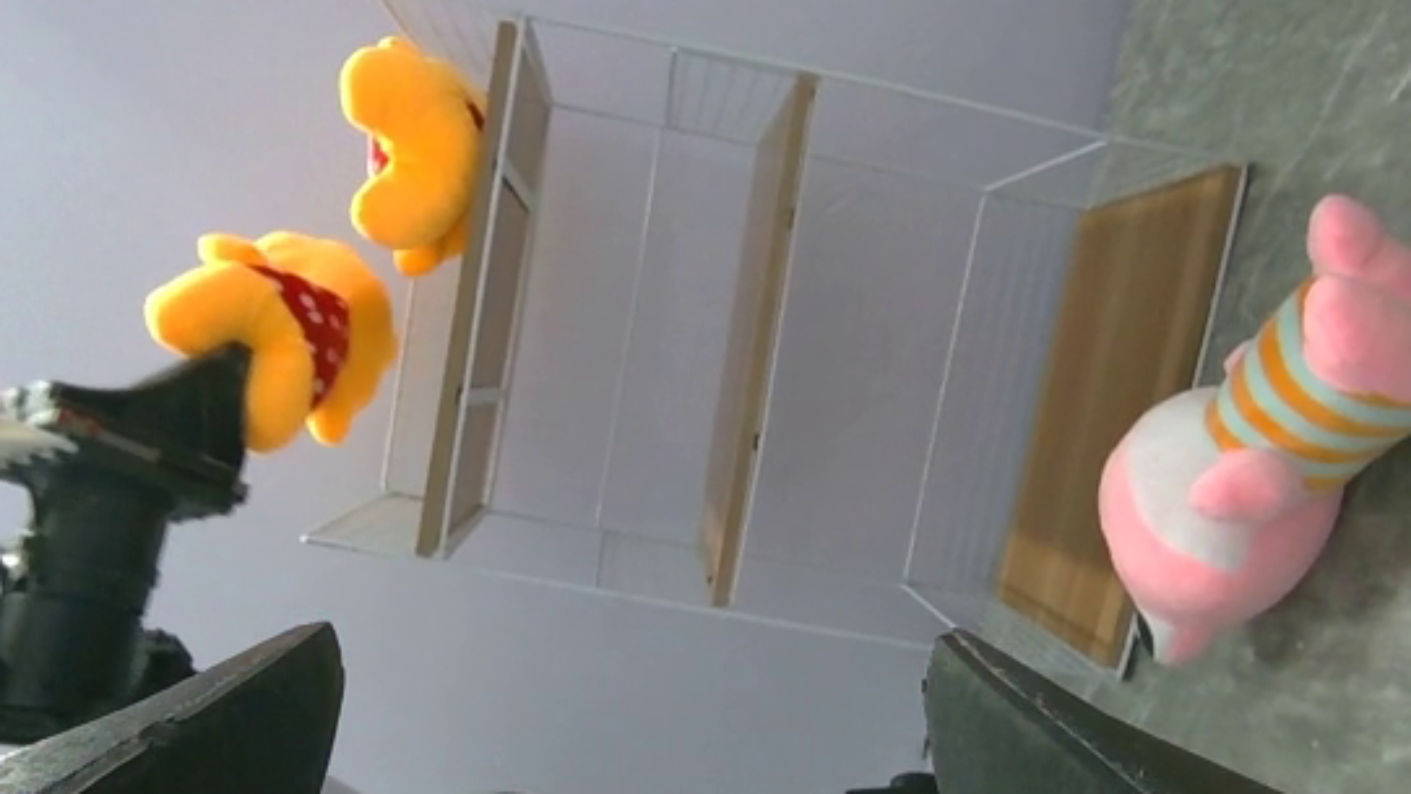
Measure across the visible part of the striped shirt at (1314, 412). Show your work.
Physical span: about 6.2 cm
Endpoints: (1248, 348), (1366, 461)
Span in the image = sqrt((1366 - 1248)^2 + (461 - 348)^2) = 163 px
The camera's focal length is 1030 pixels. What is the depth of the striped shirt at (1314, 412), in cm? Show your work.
Depth = focal length * physical span / span in the image = 1030 * 6.2 / 163 = 39.2 cm
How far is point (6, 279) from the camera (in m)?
0.77
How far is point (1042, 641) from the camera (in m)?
0.71
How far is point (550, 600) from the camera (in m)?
0.84
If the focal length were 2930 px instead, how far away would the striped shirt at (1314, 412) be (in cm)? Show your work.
Depth = focal length * physical span / span in the image = 2930 * 6.2 / 163 = 111.4 cm
